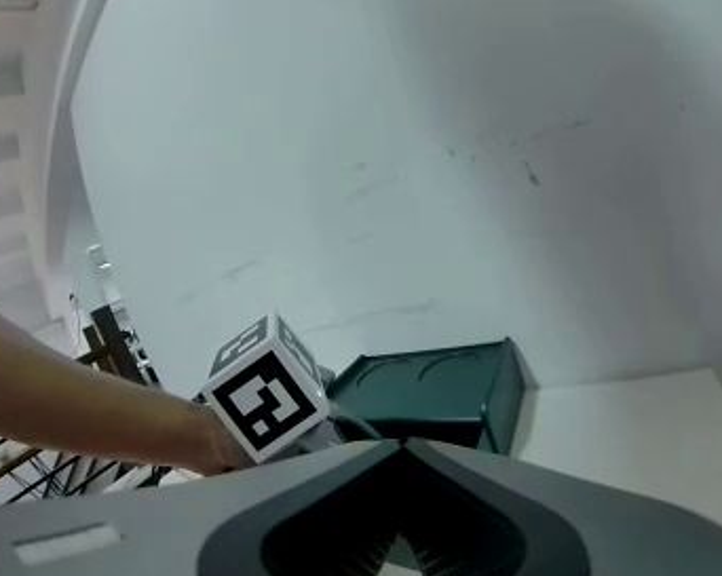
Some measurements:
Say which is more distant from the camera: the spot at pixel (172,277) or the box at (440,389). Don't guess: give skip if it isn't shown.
the spot at pixel (172,277)
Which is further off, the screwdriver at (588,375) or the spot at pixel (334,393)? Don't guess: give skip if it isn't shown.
skip
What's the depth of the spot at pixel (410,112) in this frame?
34.7 cm
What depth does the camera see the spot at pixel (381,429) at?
34.2 cm
